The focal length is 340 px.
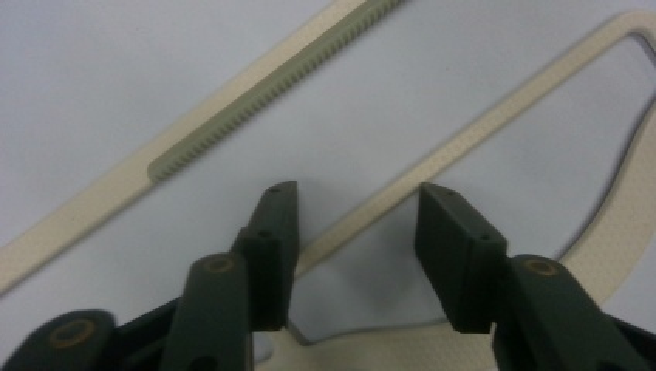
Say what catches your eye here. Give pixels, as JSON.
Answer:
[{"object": "hanger", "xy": [464, 139]}]

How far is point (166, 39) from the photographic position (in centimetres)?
10.0

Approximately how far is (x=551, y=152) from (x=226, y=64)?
3.69 inches

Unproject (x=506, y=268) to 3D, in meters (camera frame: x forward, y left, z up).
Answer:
(0.064, -0.034, -0.016)

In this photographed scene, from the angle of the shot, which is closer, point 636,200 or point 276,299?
point 276,299

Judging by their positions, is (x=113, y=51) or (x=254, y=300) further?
(x=113, y=51)

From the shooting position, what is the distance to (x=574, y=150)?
9.1cm

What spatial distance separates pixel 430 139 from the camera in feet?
0.30

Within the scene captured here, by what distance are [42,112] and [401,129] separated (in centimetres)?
10.0

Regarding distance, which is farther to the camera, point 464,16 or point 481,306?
point 464,16

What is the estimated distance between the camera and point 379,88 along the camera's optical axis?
9.1cm

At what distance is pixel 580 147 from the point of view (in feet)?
0.30

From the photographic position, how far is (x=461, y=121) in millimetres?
91

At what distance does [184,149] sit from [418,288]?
74 mm

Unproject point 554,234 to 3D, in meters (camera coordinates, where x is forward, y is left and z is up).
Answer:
(0.092, -0.062, -0.013)

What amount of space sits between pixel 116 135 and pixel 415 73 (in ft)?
0.28

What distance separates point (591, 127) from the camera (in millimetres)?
90

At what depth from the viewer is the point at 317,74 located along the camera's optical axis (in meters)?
0.09
